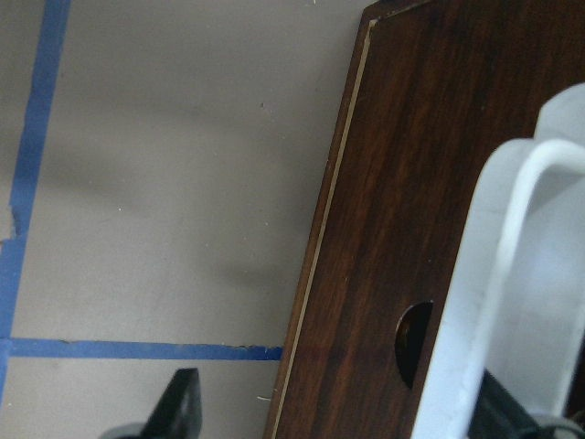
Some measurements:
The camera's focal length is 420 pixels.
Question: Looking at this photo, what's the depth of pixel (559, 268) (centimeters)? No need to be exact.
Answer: 12

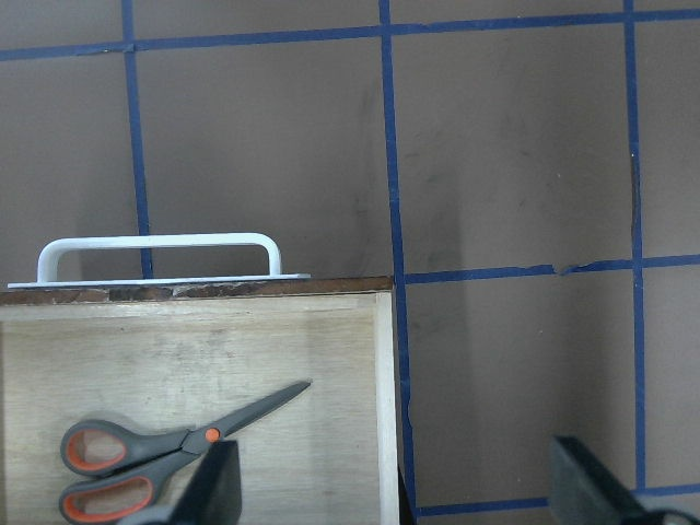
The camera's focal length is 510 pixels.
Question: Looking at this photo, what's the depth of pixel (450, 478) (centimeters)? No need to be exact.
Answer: 52

